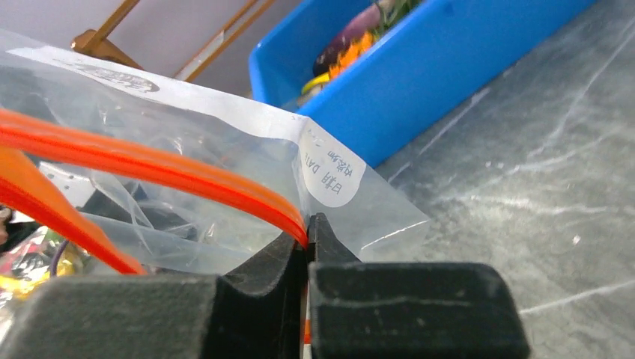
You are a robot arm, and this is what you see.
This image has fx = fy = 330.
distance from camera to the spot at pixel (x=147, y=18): 24.6 in
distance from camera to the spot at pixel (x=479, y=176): 11.3 in
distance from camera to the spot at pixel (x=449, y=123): 13.5 in
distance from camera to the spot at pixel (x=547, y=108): 11.2 in
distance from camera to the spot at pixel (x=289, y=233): 4.5 in
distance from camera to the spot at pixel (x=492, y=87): 13.2 in
